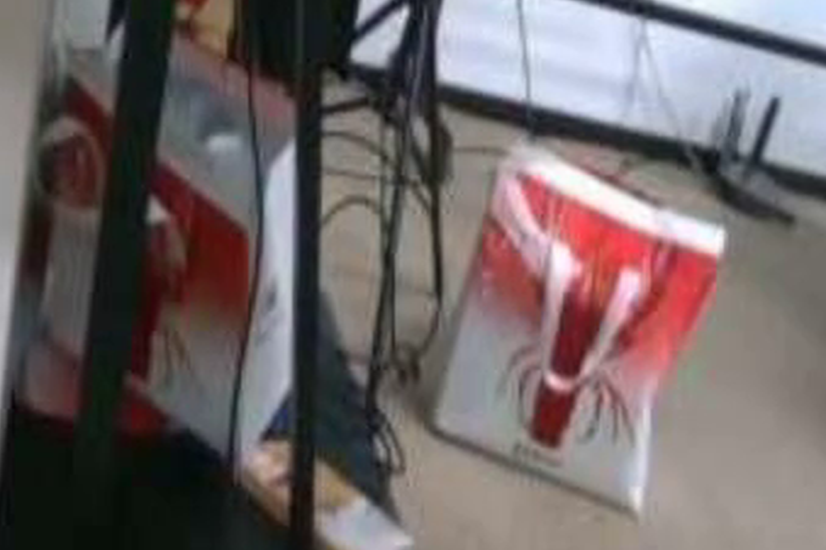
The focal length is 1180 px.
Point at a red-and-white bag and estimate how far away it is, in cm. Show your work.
Pixel: (585, 293)
Edges: (464, 290), (674, 359)
Size in the image = √((674 - 464)² + (359 - 290)²) = 221 px
Physical size ≈ 26.6 cm
Depth = focal length · physical size / size in the image = 1180 · 26.6 / 221 = 142.0 cm
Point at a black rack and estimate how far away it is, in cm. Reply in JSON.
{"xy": [123, 531], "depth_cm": 108.9}
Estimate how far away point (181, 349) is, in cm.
113.2
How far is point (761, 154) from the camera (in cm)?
303.0
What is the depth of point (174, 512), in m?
1.135
